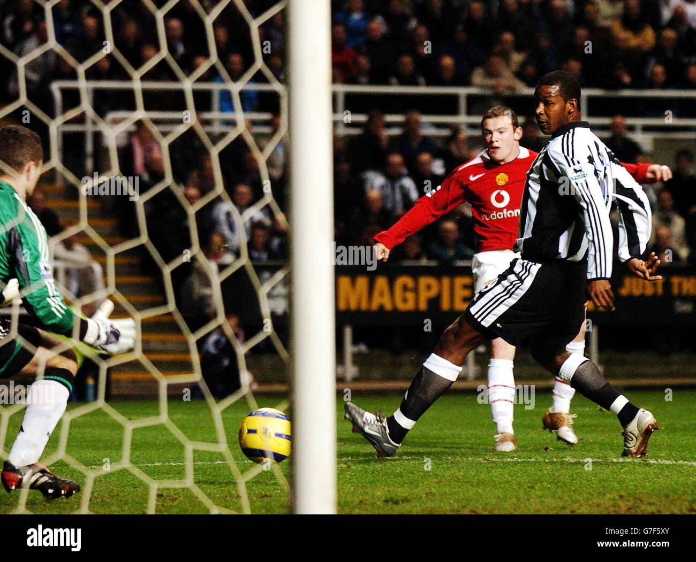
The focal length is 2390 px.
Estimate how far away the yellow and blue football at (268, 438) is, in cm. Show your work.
Edge pixels: (263, 407), (263, 462)
Physical size ≈ 24.0 cm
Apparent size = 462 - 407 = 55 px
Distance = focal length × physical size / apparent size = 2390 × 24.0 / 55 = 1042.9 cm
